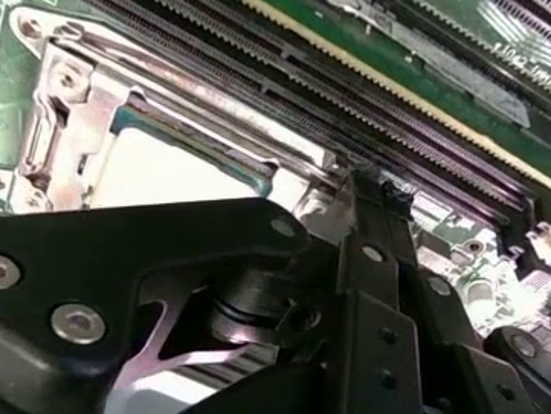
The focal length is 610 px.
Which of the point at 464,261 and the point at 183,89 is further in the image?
the point at 464,261

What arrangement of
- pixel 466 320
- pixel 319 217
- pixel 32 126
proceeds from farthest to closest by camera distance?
pixel 32 126, pixel 319 217, pixel 466 320

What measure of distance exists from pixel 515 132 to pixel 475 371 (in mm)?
49

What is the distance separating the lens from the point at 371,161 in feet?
0.49

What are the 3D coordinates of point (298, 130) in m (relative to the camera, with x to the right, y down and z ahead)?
(0.006, -0.018, 0.149)

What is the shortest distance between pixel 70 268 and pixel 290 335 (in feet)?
0.13

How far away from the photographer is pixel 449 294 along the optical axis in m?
0.12

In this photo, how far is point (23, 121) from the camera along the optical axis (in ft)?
0.55

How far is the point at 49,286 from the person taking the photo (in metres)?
0.08

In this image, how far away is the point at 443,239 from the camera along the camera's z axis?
0.17 meters

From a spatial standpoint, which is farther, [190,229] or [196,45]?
[196,45]

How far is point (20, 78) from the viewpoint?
158mm

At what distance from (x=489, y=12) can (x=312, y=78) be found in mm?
40

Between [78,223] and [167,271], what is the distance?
14 mm

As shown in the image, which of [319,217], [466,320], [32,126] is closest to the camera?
[466,320]

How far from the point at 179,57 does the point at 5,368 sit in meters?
0.09

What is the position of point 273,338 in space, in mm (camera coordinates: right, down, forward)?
(0, 24, 108)

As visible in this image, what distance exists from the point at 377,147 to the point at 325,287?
0.166ft

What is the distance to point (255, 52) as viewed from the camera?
0.454 feet

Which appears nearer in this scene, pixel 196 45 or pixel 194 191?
pixel 196 45

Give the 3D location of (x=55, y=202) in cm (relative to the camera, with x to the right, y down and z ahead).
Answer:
(-6.2, -0.1, 17.6)

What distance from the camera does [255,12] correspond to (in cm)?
13.4

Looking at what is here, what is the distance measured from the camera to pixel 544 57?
127mm
